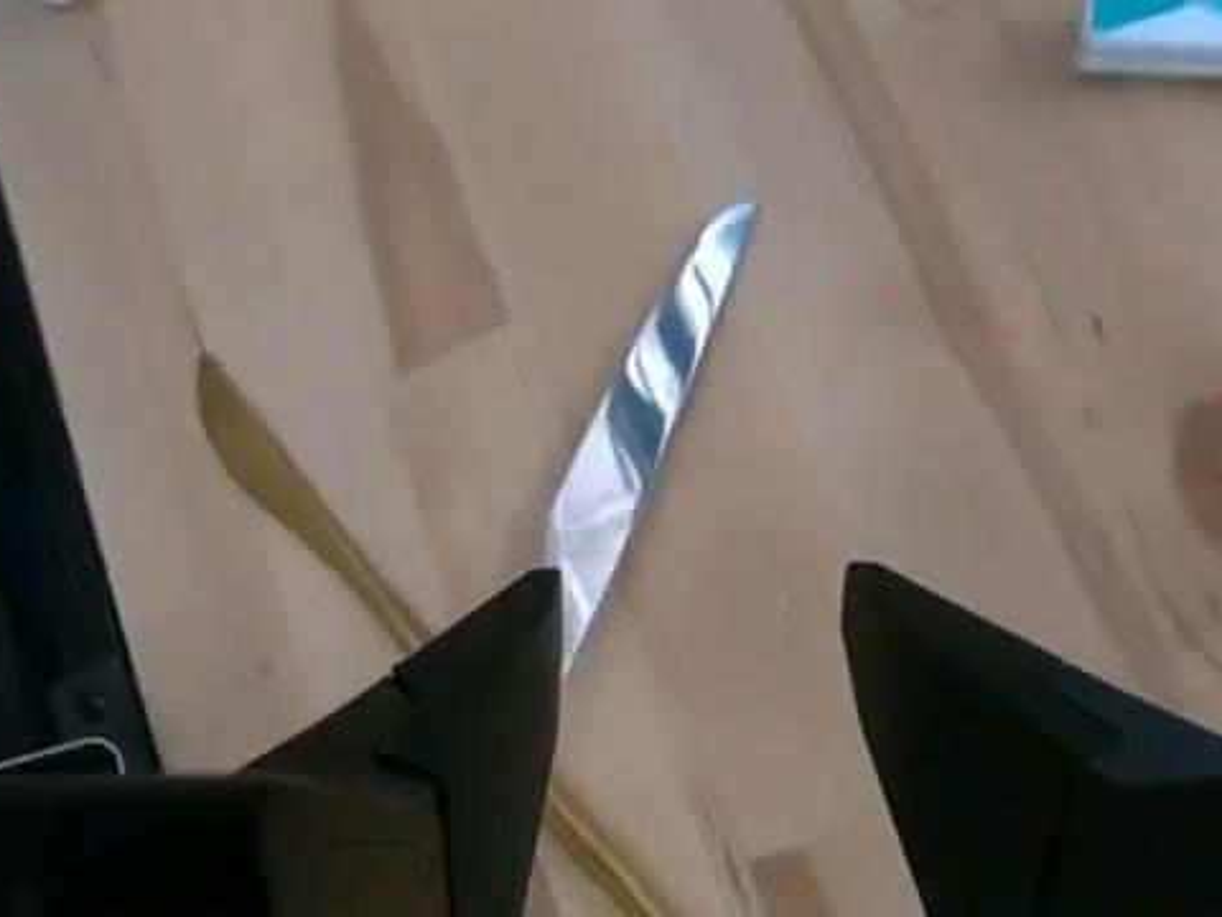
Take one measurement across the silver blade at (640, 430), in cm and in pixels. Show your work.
True size ≈ 1.7 cm
Endpoints: (596, 411), (669, 442)
Size in pixels = √((669 − 596)² + (442 − 411)²) = 79 px
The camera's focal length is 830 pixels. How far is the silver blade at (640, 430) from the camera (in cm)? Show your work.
Distance = focal length × true size / size in pixels = 830 × 1.7 / 79 = 17.9 cm
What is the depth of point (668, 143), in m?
0.180
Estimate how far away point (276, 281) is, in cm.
20.8
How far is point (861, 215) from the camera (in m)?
0.167
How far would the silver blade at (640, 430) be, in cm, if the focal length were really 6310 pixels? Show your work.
Distance = focal length × true size / size in pixels = 6310 × 1.7 / 79 = 135.8 cm
